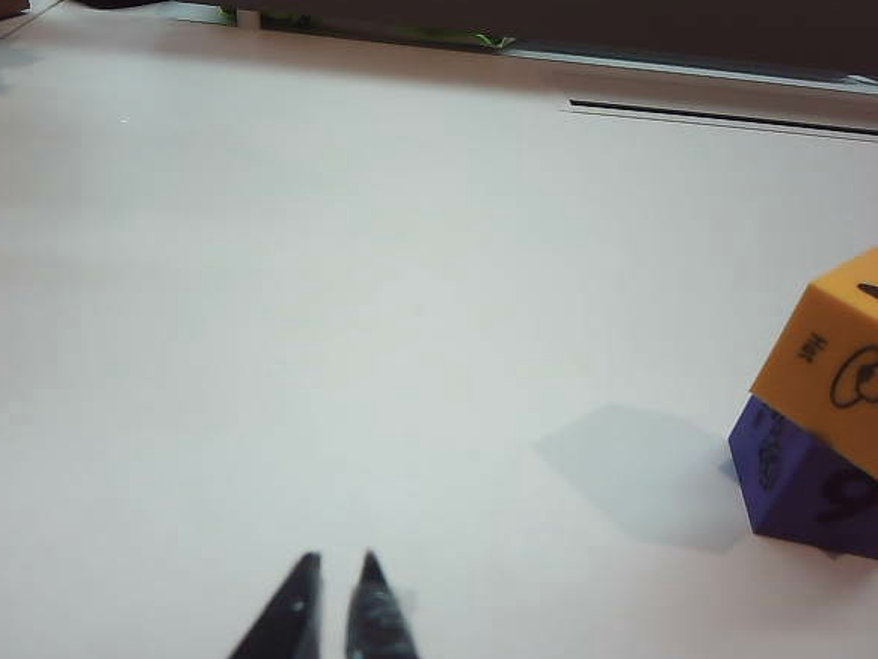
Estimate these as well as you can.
- how far forward along the gripper's axis is the purple letter block at pixel (x=806, y=496) relative to the finger tips
- Around 12.1 cm.
- Give the along-axis distance from the fingertip plane to the yellow block at pixel (x=819, y=376).
- Around 12.8 cm.
- how much do we shift the wrist sideways to center the fingers on the purple letter block at pixel (x=806, y=496)
- Right by 15.2 cm.
